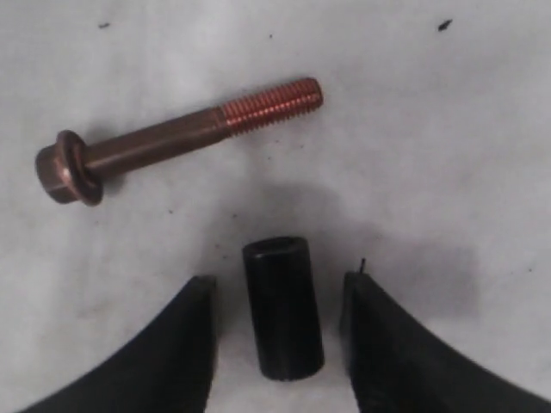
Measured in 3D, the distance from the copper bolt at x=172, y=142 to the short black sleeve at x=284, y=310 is 5cm.
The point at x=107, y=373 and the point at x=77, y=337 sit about 6cm from each other.
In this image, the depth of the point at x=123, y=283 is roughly 13cm.
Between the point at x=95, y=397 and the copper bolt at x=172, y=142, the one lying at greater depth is the copper bolt at x=172, y=142.
